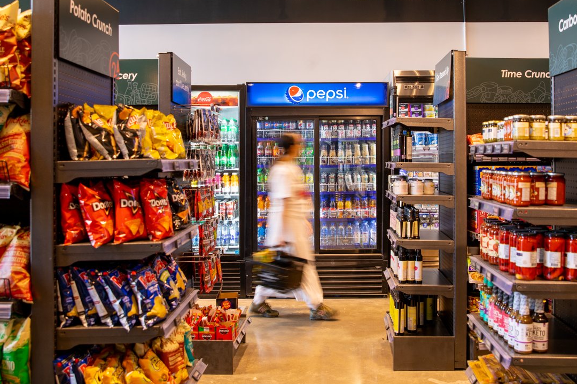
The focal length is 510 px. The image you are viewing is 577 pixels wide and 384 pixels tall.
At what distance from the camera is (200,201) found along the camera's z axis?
4.53m

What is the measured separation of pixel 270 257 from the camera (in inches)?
213

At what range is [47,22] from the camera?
2384 mm

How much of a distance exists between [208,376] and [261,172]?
125 inches

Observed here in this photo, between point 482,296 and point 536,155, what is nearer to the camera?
point 536,155

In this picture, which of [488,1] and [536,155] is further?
[488,1]

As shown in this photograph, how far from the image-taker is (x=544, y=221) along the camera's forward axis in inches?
96.9

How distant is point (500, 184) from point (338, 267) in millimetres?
4178

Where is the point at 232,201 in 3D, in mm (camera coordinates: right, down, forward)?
(-749, 121, 6955)

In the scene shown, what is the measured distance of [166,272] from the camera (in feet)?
8.70

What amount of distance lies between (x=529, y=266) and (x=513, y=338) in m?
0.38

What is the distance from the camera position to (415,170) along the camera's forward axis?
4.35 m

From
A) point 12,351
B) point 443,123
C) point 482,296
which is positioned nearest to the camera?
point 12,351

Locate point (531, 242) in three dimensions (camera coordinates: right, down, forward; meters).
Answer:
(1.19, 0.25, 2.48)

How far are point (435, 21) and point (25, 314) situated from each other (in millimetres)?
6355

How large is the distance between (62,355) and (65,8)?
1.64 m

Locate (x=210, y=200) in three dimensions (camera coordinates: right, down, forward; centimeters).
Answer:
(-73, 7, 483)

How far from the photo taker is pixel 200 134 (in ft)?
15.1

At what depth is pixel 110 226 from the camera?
240cm

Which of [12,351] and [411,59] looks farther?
[411,59]

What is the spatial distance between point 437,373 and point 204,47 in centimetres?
513

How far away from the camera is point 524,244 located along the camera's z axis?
2.48 metres

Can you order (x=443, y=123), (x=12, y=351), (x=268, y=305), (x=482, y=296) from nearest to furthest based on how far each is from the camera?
1. (x=12, y=351)
2. (x=482, y=296)
3. (x=443, y=123)
4. (x=268, y=305)
